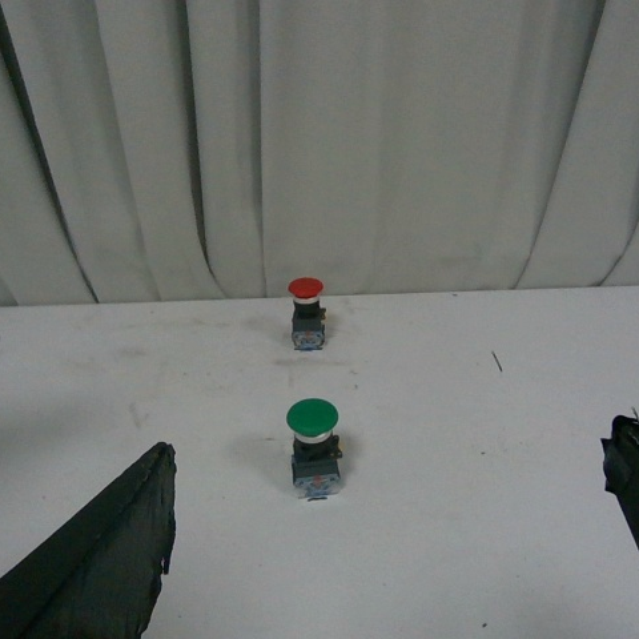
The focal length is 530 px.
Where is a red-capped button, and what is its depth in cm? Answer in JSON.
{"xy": [305, 286], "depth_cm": 57.2}
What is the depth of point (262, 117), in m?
0.56
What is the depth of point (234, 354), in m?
0.60
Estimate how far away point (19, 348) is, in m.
0.62
